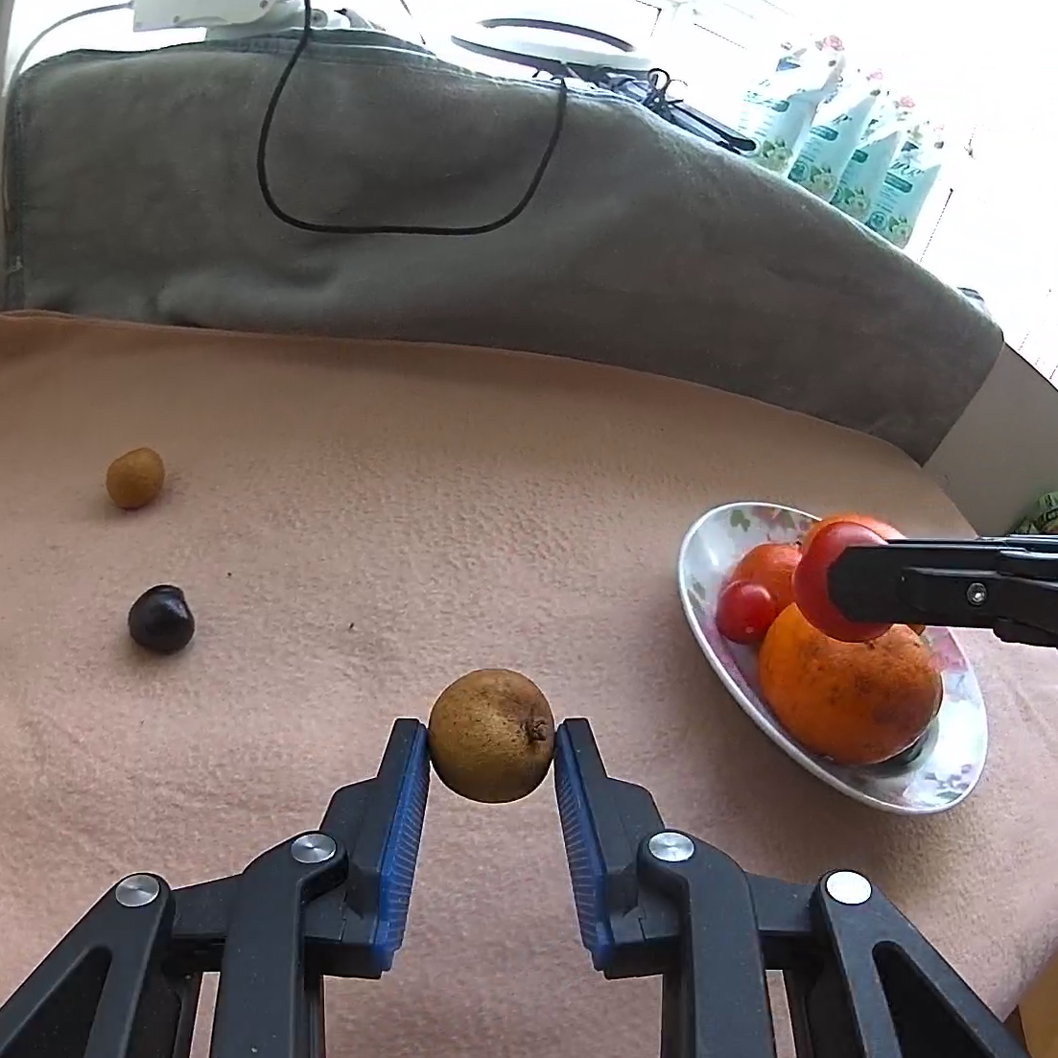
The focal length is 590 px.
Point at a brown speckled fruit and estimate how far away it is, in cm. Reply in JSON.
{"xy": [493, 735], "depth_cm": 10.9}
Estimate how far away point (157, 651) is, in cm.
17.8
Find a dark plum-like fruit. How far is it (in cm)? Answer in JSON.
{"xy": [160, 619], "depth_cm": 17.4}
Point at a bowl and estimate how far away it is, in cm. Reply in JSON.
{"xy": [706, 561], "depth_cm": 24.7}
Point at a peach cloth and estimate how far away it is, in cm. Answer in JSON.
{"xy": [361, 483], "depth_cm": 26.3}
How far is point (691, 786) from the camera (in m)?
0.189
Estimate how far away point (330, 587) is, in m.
0.218
